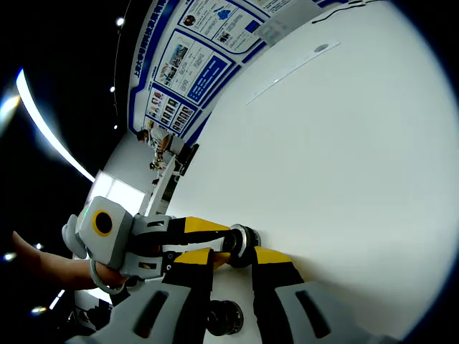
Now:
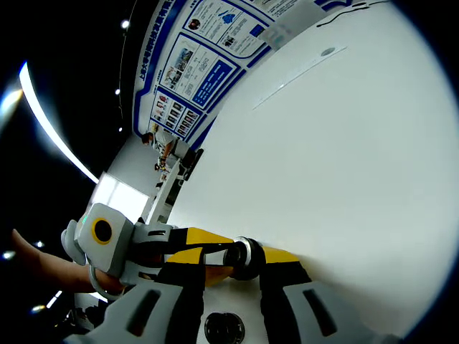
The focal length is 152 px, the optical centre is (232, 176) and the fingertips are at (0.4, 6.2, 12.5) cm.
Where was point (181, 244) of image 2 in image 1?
[180, 232]
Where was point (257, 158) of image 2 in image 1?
[252, 150]
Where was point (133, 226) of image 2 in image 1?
[132, 218]
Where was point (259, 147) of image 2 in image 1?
[254, 140]
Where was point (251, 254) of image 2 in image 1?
[247, 242]
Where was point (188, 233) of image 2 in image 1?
[186, 222]
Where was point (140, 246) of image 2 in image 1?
[139, 238]
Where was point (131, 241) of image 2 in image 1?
[131, 233]
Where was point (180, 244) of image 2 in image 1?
[179, 233]
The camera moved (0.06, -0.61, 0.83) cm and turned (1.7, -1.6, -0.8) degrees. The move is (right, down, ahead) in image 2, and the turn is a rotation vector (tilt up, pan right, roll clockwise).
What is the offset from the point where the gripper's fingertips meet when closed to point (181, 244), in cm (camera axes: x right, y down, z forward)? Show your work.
In image 1: (180, 232)
Lens distortion: too large to triangulate
Estimated depth ≈ 13.1 cm
Right of the camera ≈ -4.9 cm
Down from the camera ≈ 6.5 cm
Offset = (right, down, depth) − fingertips = (-4.9, 6.5, 13.1) − (0.4, 6.2, 12.5) = (-5.3, 0.3, 0.6) cm
Would the fingertips close on that exact spot? no
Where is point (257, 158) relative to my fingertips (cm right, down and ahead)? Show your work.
In image 1: (252, 150)
Lens distortion: small
Corrected for the turn = (252, 150) rotated by (-1.7, 1.6, 0.8) degrees = (257, 155)
Disparity in y = 155 − 158 = -3 px, too small to triangulate
Estimated depth ≈ 22.4 cm
Right of the camera = (x − centre x) × depth / focal length = (257 − 232) × 22.4 / 152 = 3.7 cm
Down from the camera = (y − centre y) × depth / focal length = (158 − 176) × 22.4 / 152 = -2.7 cm
Offset = (right, down, depth) − fingertips = (3.7, -2.7, 22.4) − (0.4, 6.2, 12.5) = (3.3, -8.9, 9.9) cm
Would the fingertips close on that exact spot? no
